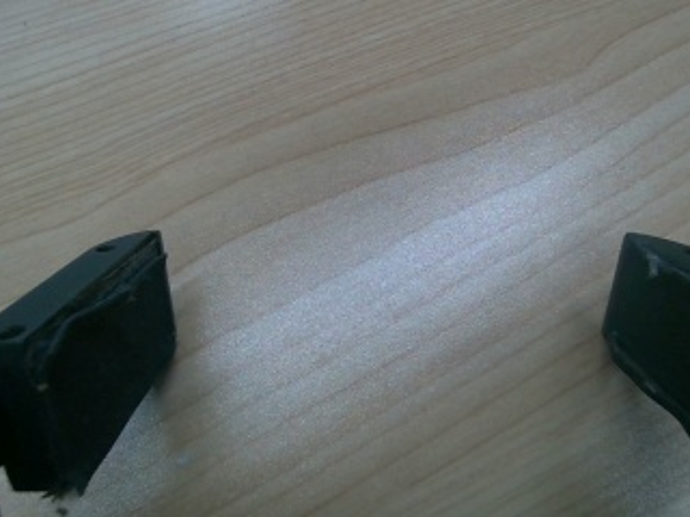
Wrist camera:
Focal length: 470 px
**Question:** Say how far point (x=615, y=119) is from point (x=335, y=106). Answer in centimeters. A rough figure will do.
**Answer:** Straight line: 9 cm.

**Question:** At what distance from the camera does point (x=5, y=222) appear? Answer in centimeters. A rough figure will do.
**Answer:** About 14 cm from the camera.

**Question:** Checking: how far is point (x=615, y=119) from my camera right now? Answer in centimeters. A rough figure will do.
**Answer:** Depth: 15 cm.

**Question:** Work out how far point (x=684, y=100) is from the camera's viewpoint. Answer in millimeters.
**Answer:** It's about 152 mm away.

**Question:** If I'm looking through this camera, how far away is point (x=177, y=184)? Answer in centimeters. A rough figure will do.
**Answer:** The depth is 15 cm.

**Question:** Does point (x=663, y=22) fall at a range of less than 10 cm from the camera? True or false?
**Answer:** False.

